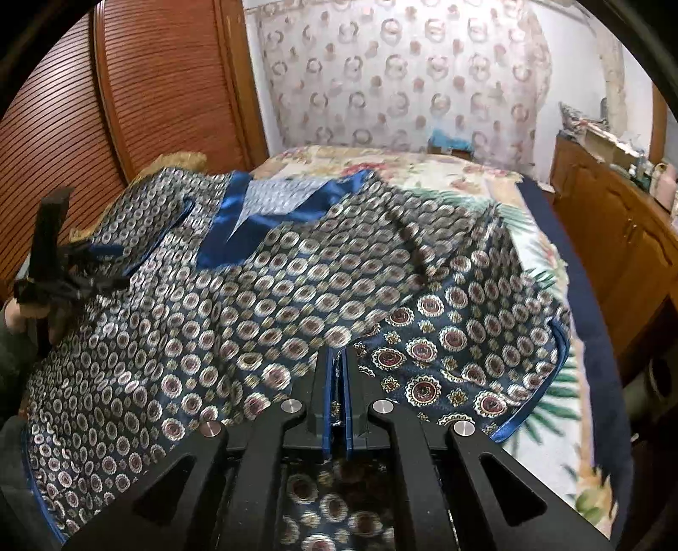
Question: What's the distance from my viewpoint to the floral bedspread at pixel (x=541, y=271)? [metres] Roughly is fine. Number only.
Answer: 0.19

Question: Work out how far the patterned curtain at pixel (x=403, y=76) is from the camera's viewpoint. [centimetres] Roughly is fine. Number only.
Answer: 139

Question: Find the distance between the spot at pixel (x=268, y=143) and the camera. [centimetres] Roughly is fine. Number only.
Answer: 206

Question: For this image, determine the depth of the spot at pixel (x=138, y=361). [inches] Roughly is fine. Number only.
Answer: 7

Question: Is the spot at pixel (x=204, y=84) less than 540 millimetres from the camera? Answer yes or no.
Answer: No.

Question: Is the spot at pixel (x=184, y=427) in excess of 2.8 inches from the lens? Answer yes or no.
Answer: Yes.

